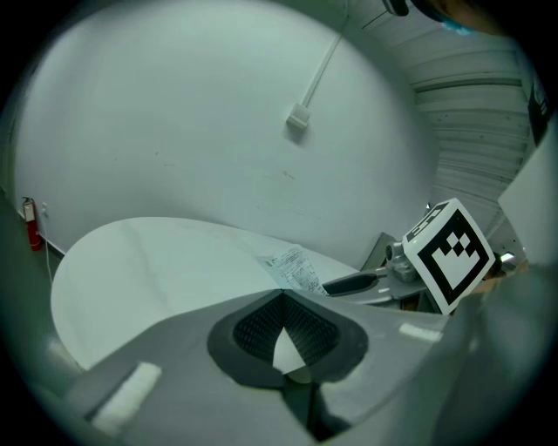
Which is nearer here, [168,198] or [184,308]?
[184,308]

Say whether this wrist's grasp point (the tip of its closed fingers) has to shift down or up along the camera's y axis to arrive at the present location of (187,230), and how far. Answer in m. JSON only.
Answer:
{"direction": "up", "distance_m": 0.034}

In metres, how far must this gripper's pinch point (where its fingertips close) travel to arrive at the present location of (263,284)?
0.230

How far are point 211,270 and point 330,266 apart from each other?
501 mm

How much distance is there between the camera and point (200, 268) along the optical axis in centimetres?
27.0

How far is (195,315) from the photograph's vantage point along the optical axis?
0.060m

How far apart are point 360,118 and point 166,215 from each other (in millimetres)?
1113

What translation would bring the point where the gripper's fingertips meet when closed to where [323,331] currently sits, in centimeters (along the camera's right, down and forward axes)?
(1.6, 0.7, -5.0)

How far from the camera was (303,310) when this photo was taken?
0.077m

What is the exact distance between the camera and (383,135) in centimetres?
63.8

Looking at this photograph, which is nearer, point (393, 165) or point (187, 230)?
point (187, 230)

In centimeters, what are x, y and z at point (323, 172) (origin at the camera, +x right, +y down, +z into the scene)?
(21.6, -26.3, 61.4)

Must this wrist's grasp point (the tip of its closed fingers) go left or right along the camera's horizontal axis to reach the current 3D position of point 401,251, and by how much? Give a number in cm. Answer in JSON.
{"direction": "right", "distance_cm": 12.1}

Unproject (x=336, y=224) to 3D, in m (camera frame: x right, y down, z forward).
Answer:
(0.342, -0.002, 0.751)

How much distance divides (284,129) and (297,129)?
2.45 inches

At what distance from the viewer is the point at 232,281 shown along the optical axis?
279 millimetres

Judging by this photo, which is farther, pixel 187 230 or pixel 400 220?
pixel 400 220

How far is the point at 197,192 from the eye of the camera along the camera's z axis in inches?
19.05

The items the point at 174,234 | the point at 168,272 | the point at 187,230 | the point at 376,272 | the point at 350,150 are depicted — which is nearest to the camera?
the point at 376,272

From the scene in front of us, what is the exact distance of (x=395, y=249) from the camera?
11.3 centimetres

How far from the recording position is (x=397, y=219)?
96.5 cm

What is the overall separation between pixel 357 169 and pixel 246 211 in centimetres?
66.4

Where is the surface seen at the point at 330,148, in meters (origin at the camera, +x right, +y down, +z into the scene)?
(0.251, -0.381, 0.580)

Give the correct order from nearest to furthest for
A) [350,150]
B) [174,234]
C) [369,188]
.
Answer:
[174,234], [350,150], [369,188]

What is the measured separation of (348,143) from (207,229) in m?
0.800

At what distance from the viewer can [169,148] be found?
1.279 ft

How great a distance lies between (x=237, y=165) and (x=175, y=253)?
1.307 feet
